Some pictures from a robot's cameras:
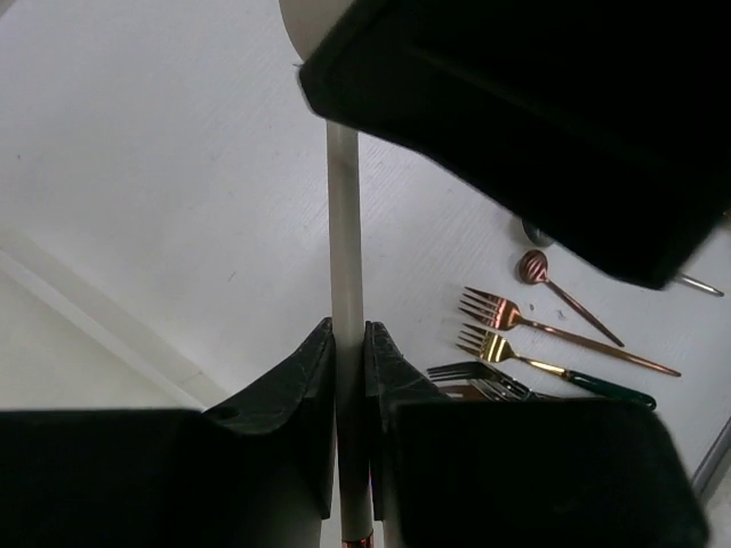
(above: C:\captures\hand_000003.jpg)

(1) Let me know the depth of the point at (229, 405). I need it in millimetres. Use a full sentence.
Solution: Measured from the camera, the point at (229, 405) is 79 mm away.
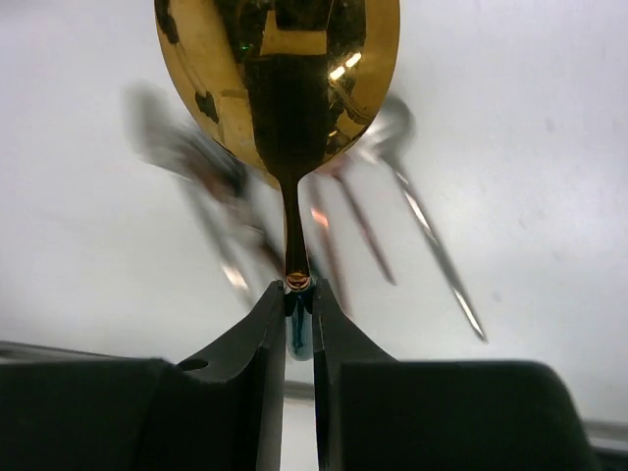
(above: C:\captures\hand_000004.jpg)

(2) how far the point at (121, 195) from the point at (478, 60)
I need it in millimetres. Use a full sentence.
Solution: Going straight from the point at (121, 195) to the point at (478, 60) covers 292 mm.
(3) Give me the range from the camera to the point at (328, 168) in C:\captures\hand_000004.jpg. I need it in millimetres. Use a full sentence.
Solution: Looking through the camera, the point at (328, 168) in C:\captures\hand_000004.jpg is about 275 mm away.
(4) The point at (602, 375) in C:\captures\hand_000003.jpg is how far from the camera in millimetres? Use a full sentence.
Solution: The image puts the point at (602, 375) in C:\captures\hand_000003.jpg at a depth of 385 mm.
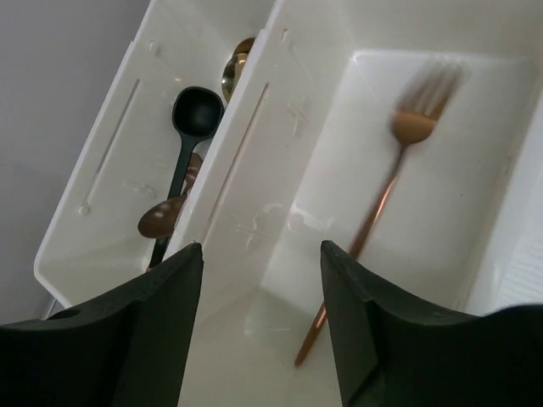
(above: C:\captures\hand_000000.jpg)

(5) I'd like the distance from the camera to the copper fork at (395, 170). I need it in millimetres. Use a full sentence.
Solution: The distance from the camera to the copper fork at (395, 170) is 221 mm.
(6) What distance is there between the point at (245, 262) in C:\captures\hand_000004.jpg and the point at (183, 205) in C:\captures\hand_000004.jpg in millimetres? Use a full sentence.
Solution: The 3D distance between the point at (245, 262) in C:\captures\hand_000004.jpg and the point at (183, 205) in C:\captures\hand_000004.jpg comes to 70 mm.
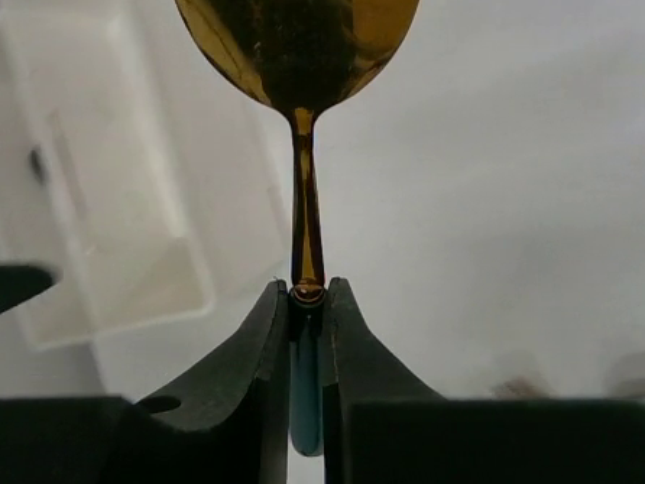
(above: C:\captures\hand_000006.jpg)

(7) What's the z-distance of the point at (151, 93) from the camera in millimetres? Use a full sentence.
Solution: The camera depth at the point at (151, 93) is 475 mm.
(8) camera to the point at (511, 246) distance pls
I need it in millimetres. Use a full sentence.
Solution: The range from the camera to the point at (511, 246) is 322 mm.
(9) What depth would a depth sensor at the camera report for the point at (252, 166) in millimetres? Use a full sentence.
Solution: In this image, the depth of the point at (252, 166) is roughly 425 mm.
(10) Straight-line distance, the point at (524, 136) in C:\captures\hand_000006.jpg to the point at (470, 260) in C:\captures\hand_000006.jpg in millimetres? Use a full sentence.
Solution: In the real scene, the point at (524, 136) in C:\captures\hand_000006.jpg and the point at (470, 260) in C:\captures\hand_000006.jpg are separated by 80 mm, point to point.
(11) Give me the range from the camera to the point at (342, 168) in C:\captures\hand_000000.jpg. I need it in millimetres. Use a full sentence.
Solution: The z-distance from the camera to the point at (342, 168) in C:\captures\hand_000000.jpg is 240 mm.
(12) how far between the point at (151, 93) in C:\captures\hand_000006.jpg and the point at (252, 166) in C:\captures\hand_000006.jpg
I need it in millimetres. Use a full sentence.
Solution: The actual distance between the point at (151, 93) in C:\captures\hand_000006.jpg and the point at (252, 166) in C:\captures\hand_000006.jpg is close to 125 mm.
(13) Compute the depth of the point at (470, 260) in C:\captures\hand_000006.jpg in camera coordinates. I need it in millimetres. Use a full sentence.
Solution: From the lens, the point at (470, 260) in C:\captures\hand_000006.jpg is about 339 mm away.
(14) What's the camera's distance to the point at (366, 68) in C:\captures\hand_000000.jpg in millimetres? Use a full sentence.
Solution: The image puts the point at (366, 68) in C:\captures\hand_000000.jpg at a depth of 250 mm.
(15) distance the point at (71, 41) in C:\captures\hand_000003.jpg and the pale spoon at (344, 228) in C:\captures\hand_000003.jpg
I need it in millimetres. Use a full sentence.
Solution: Taking depth into account, the point at (71, 41) in C:\captures\hand_000003.jpg and the pale spoon at (344, 228) in C:\captures\hand_000003.jpg are 371 mm apart.
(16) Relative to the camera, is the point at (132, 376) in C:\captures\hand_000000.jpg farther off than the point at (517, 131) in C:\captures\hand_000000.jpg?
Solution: No
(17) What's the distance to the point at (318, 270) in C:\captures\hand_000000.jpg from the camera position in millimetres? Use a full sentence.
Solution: Relative to the camera, the point at (318, 270) in C:\captures\hand_000000.jpg sits at a depth of 230 mm.
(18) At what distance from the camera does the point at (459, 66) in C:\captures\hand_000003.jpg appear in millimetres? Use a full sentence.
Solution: Relative to the camera, the point at (459, 66) in C:\captures\hand_000003.jpg sits at a depth of 68 mm.
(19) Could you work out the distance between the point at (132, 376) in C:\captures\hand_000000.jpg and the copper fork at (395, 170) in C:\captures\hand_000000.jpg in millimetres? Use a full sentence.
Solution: From the point at (132, 376) in C:\captures\hand_000000.jpg to the copper fork at (395, 170) in C:\captures\hand_000000.jpg it is 194 mm.
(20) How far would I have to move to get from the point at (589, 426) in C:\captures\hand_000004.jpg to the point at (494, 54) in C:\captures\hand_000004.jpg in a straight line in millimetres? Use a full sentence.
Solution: The distance from the point at (589, 426) in C:\captures\hand_000004.jpg to the point at (494, 54) in C:\captures\hand_000004.jpg is 308 mm.
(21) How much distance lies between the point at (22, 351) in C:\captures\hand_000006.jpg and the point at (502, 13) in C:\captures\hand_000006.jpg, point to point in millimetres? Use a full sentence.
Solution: The distance of the point at (22, 351) in C:\captures\hand_000006.jpg from the point at (502, 13) in C:\captures\hand_000006.jpg is about 706 mm.
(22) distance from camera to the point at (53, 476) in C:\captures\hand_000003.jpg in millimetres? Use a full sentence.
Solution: The point at (53, 476) in C:\captures\hand_000003.jpg sits 31 mm from the camera.
